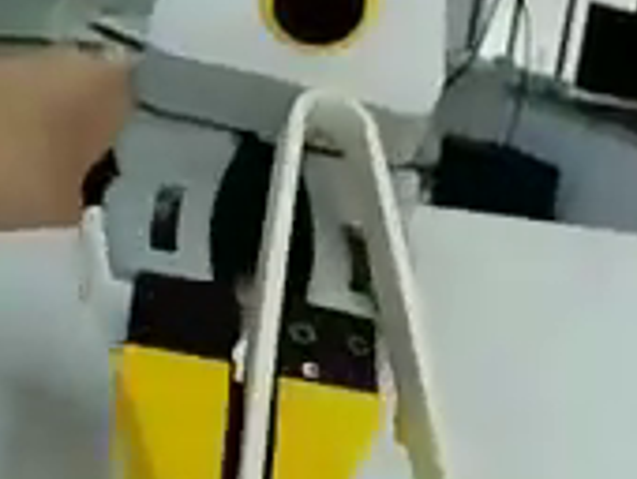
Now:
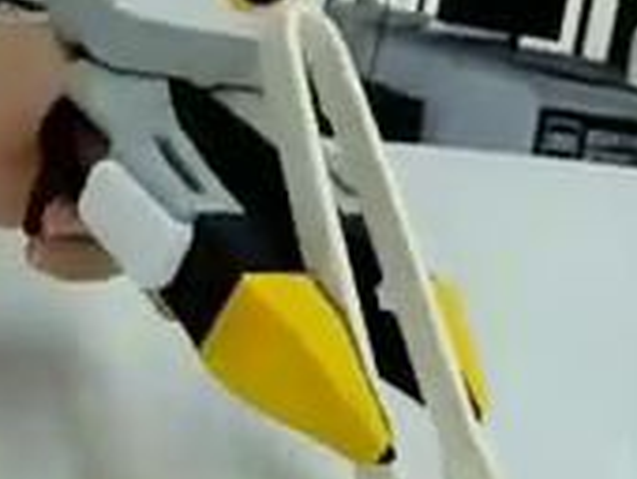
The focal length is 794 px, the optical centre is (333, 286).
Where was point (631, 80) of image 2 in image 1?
out of view
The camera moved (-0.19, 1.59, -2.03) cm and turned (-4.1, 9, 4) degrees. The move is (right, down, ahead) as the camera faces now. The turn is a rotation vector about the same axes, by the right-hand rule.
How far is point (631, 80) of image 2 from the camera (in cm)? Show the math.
Match in image 1: out of view, so can't triangulate
Estimated depth ≈ 236.7 cm
